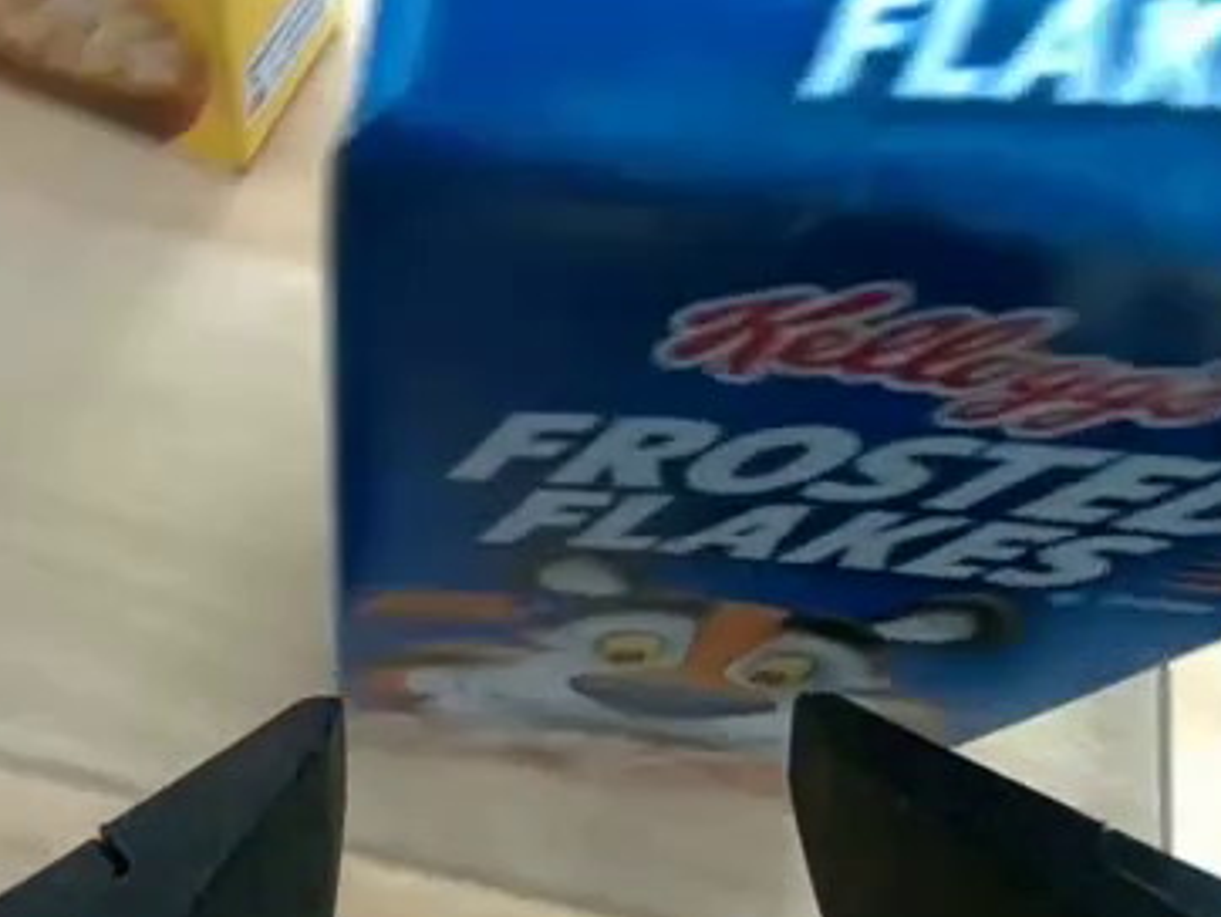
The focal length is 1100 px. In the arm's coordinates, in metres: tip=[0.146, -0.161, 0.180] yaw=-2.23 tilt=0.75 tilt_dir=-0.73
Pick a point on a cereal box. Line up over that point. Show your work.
Cereal box: pixel (942, 278)
Going straight down, the gripper lands at: (528, 815)
Gap right in the image ≈ 0.008 m
Gap up in the image ≈ 0.009 m
Image right, in the arm's axes = (cos(yaw), sin(yaw)) = (cos(-2.23), sin(-2.23)) = (-0.612, -0.790)
Image up, in the arm's axes = (-sin(yaw), cos(yaw)) = (0.790, -0.612)
Move = gap right * image right + gap up * image up = 0.008 * (-0.612, -0.790) + 0.009 * (0.790, -0.612) = (0.002, -0.012) m
Goal = tip + move = (0.146, -0.161) + (0.002, -0.012) = (0.148, -0.173) m
Length of the move = sqrt(0.002^2 + (-0.012)^2) = 0.012 m
Lined up to begin with (within 0.02 m)? 0.012 < 0.02, so yes
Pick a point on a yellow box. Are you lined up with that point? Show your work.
Yellow box: pixel (170, 32)
Going straight down, the gripper lands at: (528, 815)
Gap right in the image ≈ -0.056 m
Gap up in the image ≈ 0.108 m
Image right, in the arm's axes = (cos(yaw), sin(yaw)) = (cos(-2.23), sin(-2.23)) = (-0.612, -0.790)
Image up, in the arm's axes = (-sin(yaw), cos(yaw)) = (0.790, -0.612)
Move = gap right * image right + gap up * image up = -0.056 * (-0.612, -0.790) + 0.108 * (0.790, -0.612) = (0.120, -0.022) m
Goal = tip + move = (0.146, -0.161) + (0.120, -0.022) = (0.266, -0.183) m
Length of the move = sqrt(0.120^2 + (-0.022)^2) = 0.122 m
Lined up (within 0.02 m)? 0.122 >= 0.02, so no
